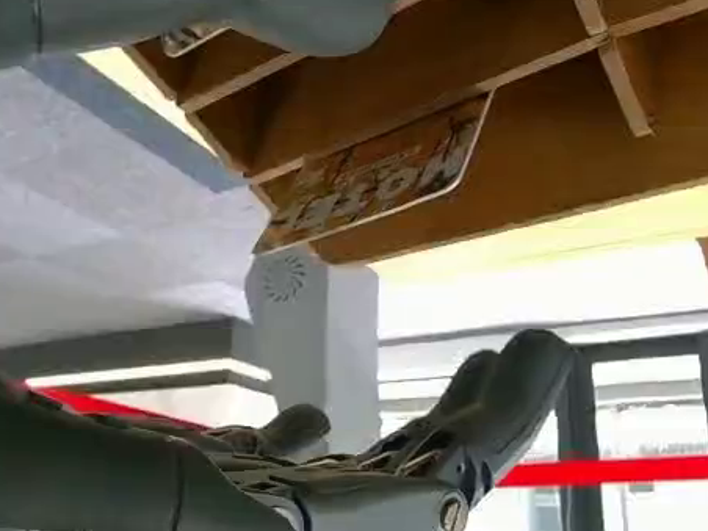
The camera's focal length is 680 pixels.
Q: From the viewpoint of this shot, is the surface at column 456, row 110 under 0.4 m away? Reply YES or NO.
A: YES
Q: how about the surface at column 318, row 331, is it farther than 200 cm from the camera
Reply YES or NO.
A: NO
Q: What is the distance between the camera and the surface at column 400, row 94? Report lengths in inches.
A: approximately 6.4 in
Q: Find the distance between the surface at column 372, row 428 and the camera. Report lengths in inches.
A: approximately 49.8 in
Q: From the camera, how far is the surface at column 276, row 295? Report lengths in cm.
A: approximately 126.6 cm
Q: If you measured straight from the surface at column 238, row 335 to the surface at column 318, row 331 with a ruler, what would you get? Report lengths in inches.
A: approximately 65.1 in
